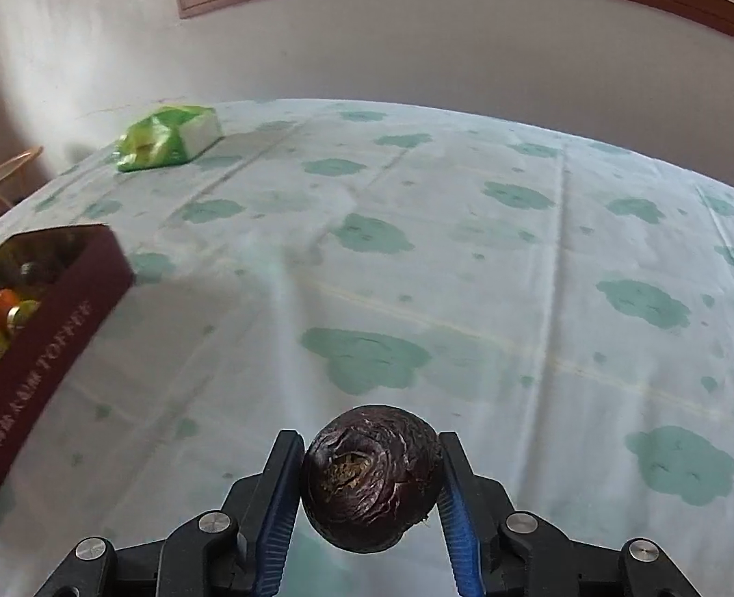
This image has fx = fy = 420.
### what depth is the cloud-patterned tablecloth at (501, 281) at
approximately 26.8 cm

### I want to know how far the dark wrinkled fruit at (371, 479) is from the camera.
approximately 9.3 cm

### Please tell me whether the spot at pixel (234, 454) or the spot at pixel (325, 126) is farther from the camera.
the spot at pixel (325, 126)

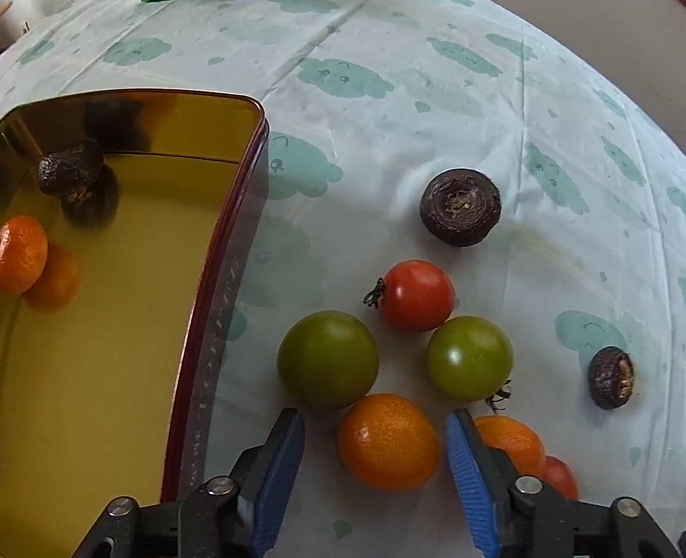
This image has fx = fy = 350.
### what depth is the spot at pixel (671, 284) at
approximately 21.2 cm

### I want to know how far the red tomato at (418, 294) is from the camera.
approximately 13.8 cm

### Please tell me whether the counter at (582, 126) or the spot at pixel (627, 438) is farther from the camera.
the counter at (582, 126)

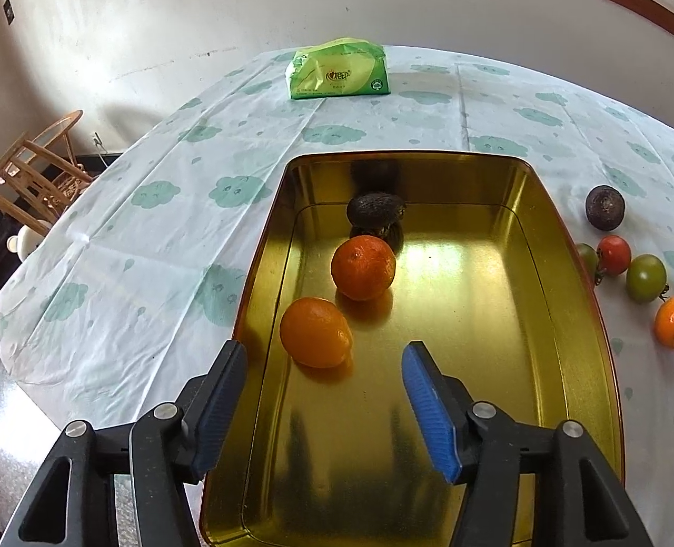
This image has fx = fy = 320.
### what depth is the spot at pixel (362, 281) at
approximately 18.0 cm

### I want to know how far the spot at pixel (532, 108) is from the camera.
approximately 34.6 cm

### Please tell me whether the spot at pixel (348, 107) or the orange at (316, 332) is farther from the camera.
the spot at pixel (348, 107)

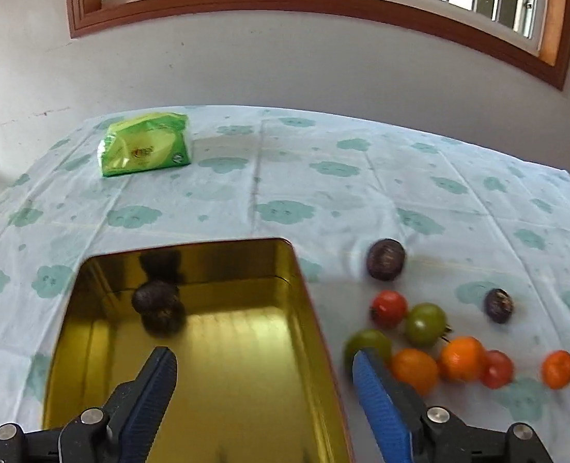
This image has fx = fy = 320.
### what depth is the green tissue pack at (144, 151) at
approximately 40.7 cm

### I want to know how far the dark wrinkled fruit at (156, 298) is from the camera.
approximately 22.6 cm

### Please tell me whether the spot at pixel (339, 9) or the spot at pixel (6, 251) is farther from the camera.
the spot at pixel (339, 9)

